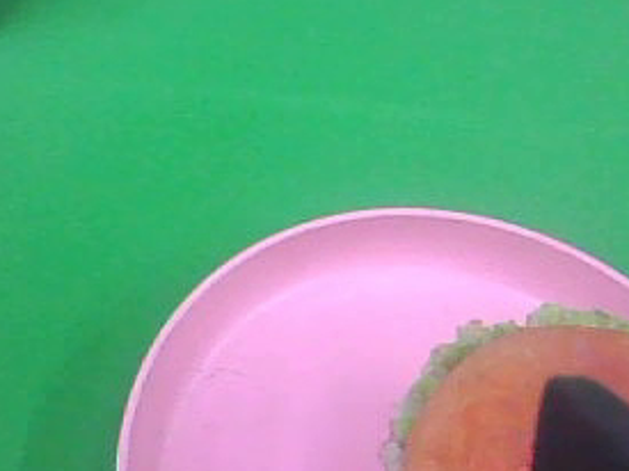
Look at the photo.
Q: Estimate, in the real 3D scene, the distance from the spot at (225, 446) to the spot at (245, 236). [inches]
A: 3.9 inches
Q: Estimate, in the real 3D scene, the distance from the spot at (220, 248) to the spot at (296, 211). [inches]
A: 1.4 inches
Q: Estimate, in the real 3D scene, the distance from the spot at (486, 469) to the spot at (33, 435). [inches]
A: 6.4 inches
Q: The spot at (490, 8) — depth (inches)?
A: 21.6 inches
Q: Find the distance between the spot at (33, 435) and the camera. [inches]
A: 15.0 inches
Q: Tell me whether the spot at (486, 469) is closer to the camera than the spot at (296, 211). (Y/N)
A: Y
